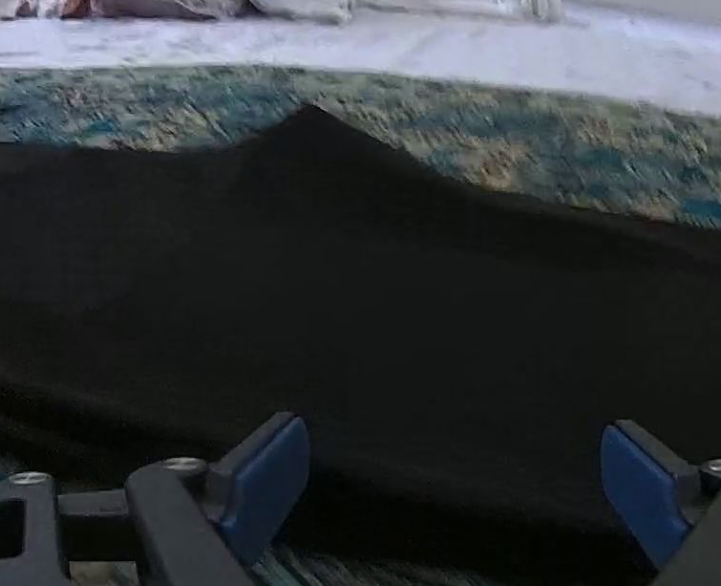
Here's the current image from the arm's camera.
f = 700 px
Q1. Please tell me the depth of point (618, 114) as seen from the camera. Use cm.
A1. 56.5

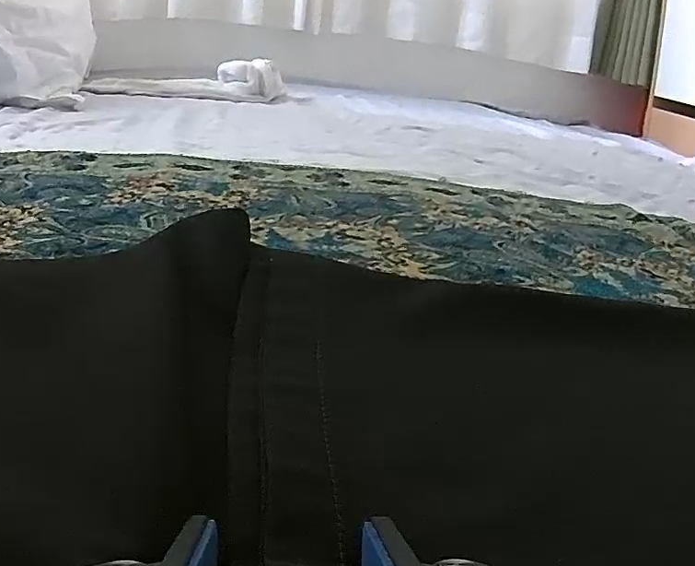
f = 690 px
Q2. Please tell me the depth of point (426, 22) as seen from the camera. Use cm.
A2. 164.7

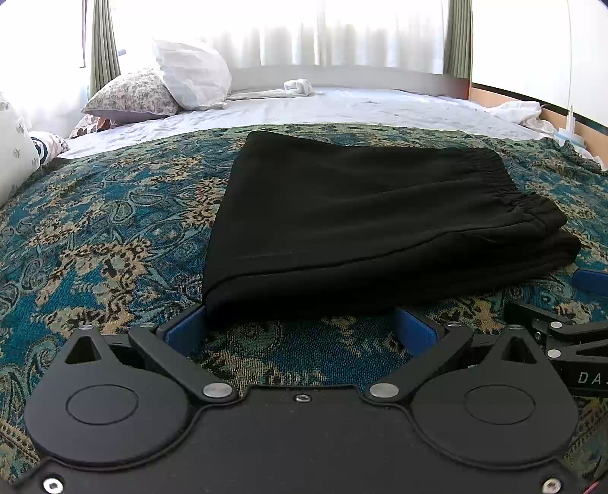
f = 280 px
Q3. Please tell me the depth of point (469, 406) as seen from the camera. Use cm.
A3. 4.8

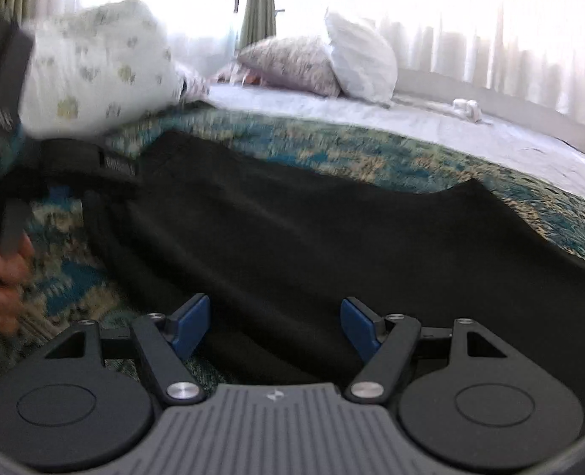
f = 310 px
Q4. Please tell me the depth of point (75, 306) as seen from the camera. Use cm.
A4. 15.2

